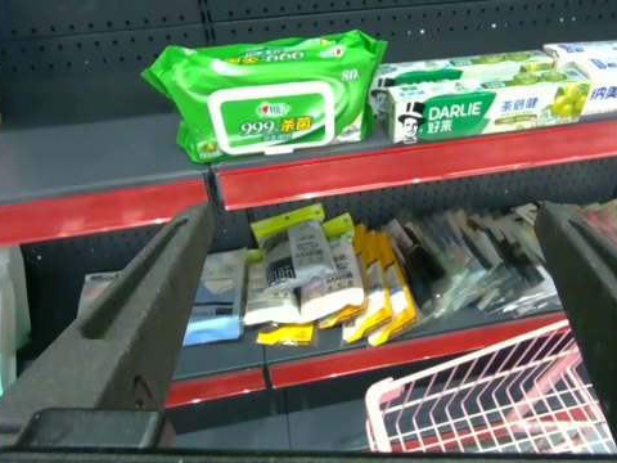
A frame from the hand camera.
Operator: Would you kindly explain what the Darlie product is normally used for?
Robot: It is toothpaste, normally used for brushing and cleaning teeth.
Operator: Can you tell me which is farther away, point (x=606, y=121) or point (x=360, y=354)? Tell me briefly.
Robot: It would be point (x=360, y=354).
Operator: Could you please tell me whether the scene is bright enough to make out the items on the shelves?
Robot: Yes, the lighting is good enough to see the items on the shelves clearly.
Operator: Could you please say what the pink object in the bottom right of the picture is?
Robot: A pink wire basket
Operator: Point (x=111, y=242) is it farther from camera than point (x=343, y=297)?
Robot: yes
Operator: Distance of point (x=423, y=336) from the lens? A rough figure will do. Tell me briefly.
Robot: Looks like 0.70m.
